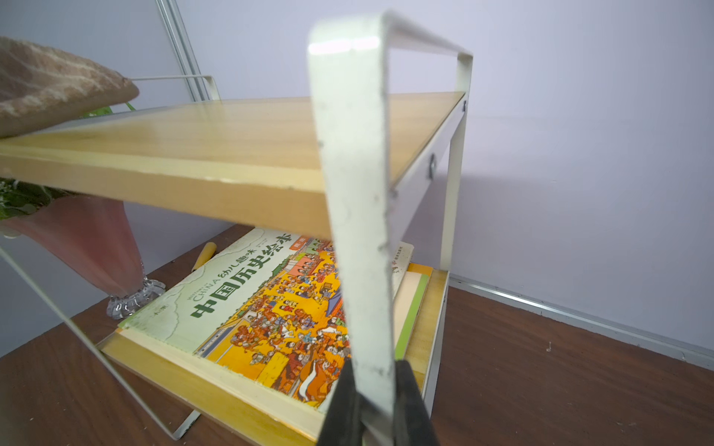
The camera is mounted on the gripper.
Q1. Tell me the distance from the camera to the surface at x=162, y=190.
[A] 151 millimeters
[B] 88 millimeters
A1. B

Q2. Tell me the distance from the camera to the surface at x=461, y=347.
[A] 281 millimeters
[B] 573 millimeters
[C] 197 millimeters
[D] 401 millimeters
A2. D

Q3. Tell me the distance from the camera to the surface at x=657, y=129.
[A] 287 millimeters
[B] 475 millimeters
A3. A

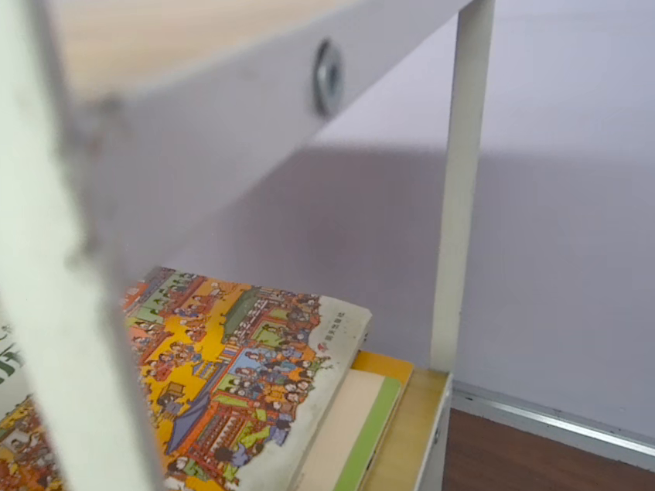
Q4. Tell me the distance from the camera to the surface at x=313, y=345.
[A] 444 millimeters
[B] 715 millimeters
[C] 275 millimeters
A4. C

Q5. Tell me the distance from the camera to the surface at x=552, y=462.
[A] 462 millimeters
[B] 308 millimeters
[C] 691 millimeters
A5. A

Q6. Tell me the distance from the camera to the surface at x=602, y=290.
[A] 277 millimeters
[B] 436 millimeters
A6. B

